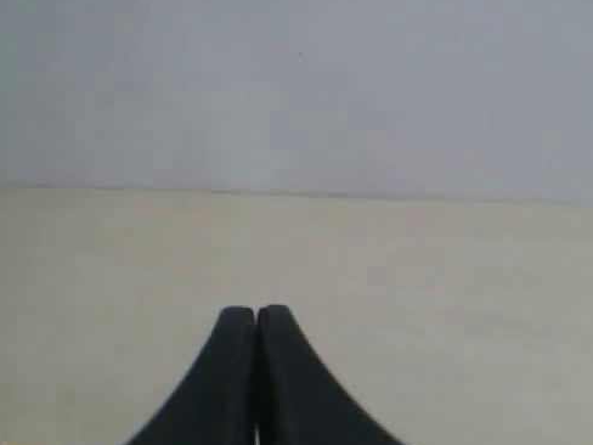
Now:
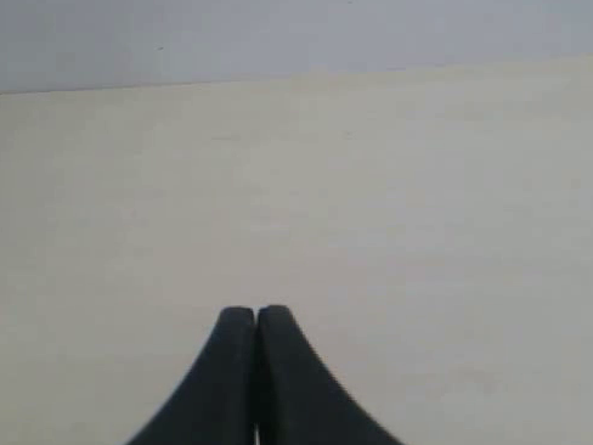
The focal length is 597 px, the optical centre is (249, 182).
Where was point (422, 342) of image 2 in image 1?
out of view
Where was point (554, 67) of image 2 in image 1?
out of view
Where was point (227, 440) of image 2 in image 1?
on the gripper
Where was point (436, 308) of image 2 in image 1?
out of view
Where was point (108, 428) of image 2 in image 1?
out of view
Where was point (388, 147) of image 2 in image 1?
out of view
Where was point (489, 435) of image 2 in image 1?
out of view
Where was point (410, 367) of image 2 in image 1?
out of view
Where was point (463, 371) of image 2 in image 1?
out of view
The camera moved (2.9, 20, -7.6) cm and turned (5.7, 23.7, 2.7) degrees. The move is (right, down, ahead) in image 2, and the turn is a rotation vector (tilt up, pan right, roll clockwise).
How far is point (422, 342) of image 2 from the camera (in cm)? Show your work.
Same point in image 1: out of view, so can't triangulate
Depth by eye ≈ 35.7 cm
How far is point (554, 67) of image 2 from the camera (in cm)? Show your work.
Same point in image 1: out of view, so can't triangulate
Depth by eye ≈ 68.5 cm
